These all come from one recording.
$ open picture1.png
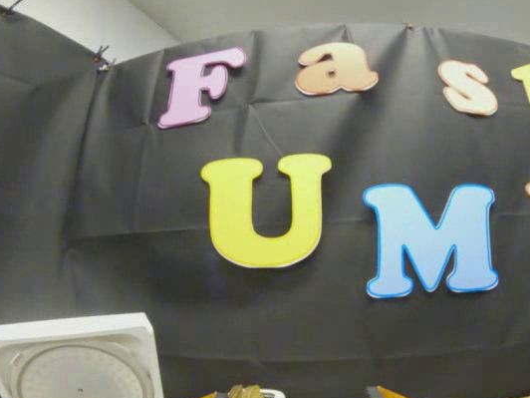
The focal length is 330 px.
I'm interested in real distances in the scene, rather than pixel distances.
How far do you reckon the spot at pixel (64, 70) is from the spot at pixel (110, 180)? ~58.8 centimetres
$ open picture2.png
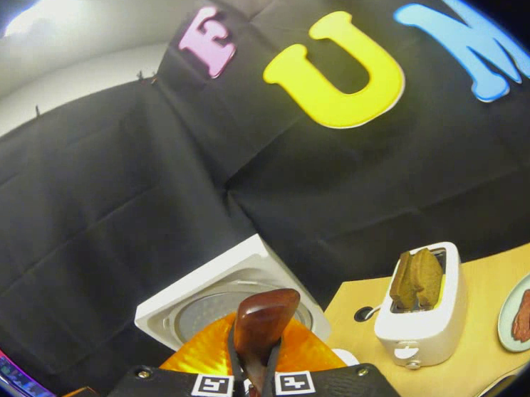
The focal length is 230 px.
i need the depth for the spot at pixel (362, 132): ~47.4 centimetres
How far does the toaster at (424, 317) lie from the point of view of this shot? ~20.9 centimetres
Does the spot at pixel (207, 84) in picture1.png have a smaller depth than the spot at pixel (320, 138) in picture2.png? Nope
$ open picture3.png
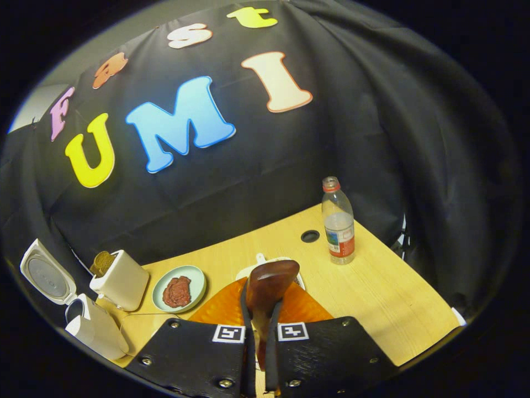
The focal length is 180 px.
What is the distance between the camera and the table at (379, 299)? ~21.7 centimetres
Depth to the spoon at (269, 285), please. ~8.5 centimetres
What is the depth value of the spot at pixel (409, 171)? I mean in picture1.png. ~79.4 centimetres
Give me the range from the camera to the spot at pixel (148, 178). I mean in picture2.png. ~93.2 centimetres
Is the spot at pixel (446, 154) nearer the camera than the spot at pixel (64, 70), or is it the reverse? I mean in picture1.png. The spot at pixel (446, 154)
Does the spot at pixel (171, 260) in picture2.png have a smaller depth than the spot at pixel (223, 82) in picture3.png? Nope
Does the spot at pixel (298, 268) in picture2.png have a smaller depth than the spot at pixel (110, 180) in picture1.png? Yep
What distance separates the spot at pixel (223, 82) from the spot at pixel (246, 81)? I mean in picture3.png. ~8.0 centimetres
